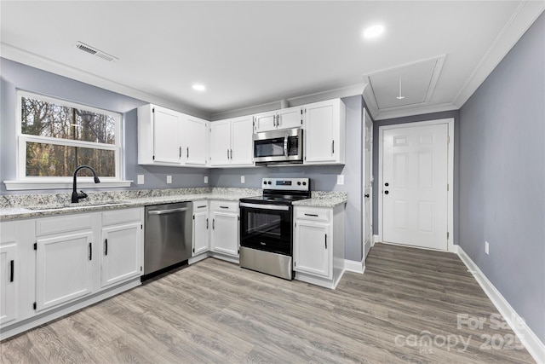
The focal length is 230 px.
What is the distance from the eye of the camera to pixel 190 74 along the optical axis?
2.66m

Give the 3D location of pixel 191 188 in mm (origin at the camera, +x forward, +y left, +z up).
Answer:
(3904, 1381, -116)

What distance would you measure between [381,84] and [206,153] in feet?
8.98

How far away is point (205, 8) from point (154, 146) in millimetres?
1935

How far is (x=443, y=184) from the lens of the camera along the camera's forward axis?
3.73 meters

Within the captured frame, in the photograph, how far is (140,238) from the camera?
2572 mm

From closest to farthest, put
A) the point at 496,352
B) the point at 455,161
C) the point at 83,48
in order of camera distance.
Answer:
the point at 496,352
the point at 83,48
the point at 455,161

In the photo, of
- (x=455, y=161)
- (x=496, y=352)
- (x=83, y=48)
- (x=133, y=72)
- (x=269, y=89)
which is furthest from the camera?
(x=455, y=161)

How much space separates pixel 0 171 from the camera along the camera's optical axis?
6.79 feet

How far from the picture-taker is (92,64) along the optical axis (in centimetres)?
239

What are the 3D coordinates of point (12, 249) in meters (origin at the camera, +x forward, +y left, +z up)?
(1.73, 1.96, -0.51)

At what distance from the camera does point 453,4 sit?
1569 mm

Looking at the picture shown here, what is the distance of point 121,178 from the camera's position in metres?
2.99

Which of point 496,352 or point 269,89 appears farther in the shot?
point 269,89

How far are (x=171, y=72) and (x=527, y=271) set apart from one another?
12.0 ft

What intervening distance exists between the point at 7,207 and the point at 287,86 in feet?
10.2

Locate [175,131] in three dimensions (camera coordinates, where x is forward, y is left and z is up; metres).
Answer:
(3.30, 1.39, 0.72)

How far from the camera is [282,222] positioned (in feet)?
9.03

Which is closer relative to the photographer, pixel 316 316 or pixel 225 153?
pixel 316 316

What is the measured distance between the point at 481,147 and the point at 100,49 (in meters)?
4.12

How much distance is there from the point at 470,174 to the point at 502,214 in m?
1.14

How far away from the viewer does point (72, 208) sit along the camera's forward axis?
2041 millimetres

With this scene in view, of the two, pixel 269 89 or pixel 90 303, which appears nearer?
pixel 90 303
